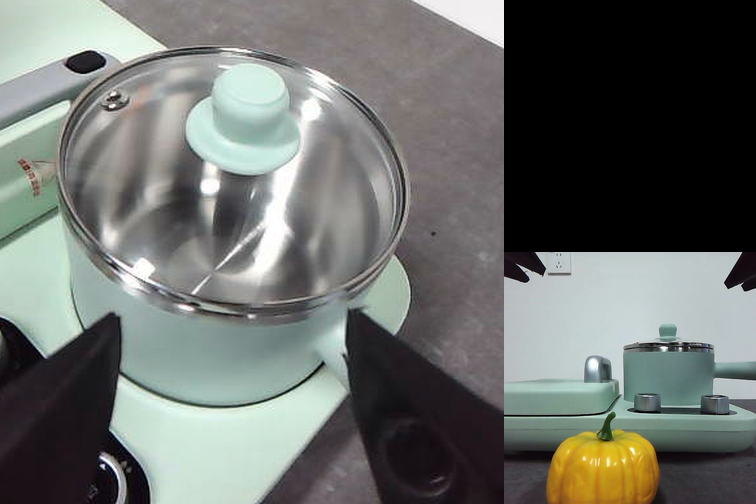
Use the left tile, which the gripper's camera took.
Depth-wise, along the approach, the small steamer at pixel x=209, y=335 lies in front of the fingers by 8.5cm.
